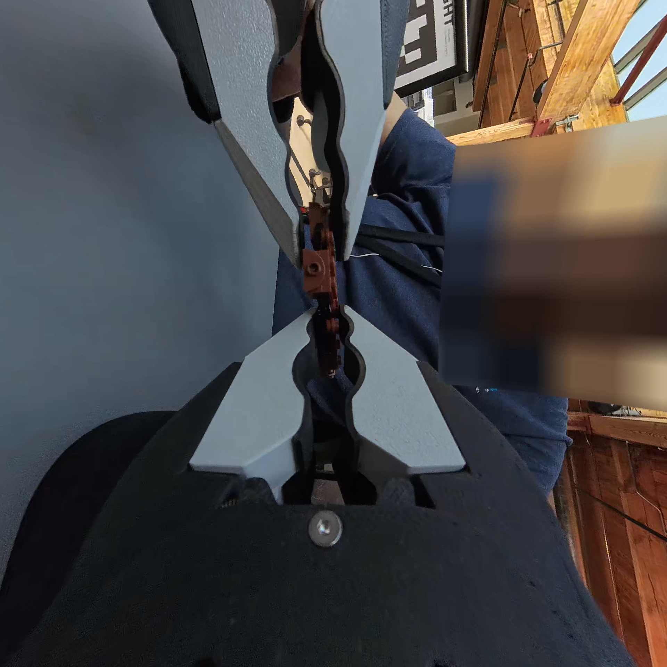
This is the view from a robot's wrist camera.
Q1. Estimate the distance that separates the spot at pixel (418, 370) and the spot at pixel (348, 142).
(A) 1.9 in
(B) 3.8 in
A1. B

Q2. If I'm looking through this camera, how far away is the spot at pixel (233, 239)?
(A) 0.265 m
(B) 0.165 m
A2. A

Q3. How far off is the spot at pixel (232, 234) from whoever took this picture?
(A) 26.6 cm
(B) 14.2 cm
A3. A

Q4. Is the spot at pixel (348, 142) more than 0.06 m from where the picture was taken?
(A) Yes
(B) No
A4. A

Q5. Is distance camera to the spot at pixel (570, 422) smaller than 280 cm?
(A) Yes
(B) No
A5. B

